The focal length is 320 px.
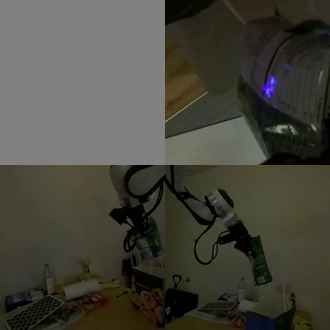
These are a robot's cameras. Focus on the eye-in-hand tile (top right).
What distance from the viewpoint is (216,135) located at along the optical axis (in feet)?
6.898

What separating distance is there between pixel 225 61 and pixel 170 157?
5.809 feet

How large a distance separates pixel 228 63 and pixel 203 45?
39 mm

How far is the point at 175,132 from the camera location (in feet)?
7.172

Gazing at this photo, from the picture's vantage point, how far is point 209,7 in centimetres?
33.2

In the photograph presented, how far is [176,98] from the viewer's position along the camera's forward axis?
2.015 m

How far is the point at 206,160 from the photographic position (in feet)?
6.402

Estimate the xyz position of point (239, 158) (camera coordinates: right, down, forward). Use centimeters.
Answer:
(-4.8, 45.9, 192.3)

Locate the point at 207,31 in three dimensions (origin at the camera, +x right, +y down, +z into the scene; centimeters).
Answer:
(-4.0, -5.3, 34.6)

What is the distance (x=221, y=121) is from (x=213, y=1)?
200.3cm

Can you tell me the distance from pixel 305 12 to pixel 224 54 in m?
0.105

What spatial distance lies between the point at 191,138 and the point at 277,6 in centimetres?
184.8

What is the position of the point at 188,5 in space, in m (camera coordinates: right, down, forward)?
(-0.059, -0.077, 0.343)

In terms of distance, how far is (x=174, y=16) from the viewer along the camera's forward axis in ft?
1.106

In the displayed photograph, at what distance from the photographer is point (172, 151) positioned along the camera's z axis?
2.044m

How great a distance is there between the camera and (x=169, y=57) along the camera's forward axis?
1.804 metres

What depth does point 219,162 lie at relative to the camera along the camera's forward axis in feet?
6.328

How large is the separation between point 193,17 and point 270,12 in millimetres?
83

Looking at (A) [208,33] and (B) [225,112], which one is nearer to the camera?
(A) [208,33]
